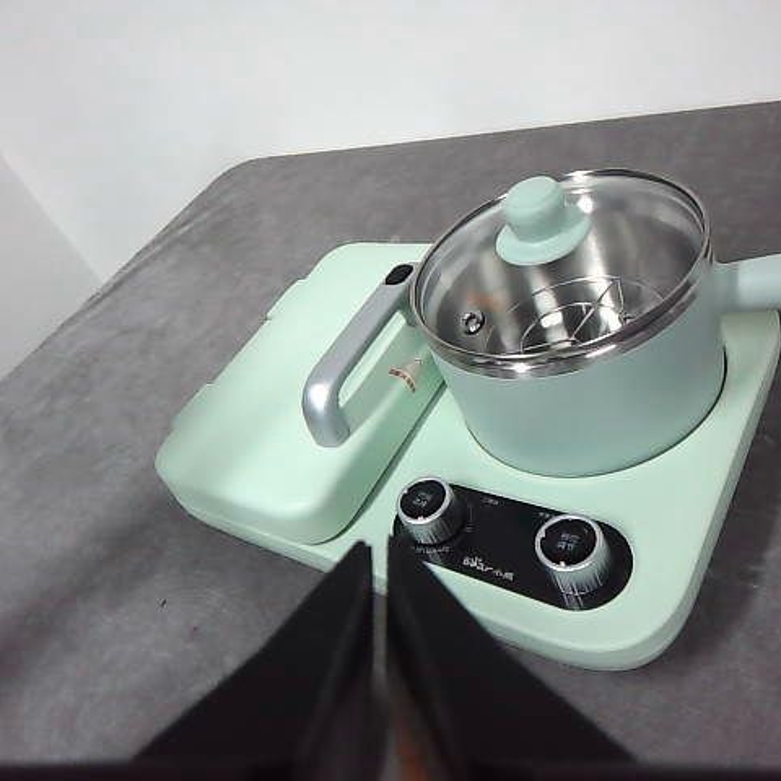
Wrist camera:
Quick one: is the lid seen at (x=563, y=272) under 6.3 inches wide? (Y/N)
Y
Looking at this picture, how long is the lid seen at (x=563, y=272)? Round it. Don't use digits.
Six inches
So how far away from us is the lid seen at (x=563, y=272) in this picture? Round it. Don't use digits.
Fifteen inches
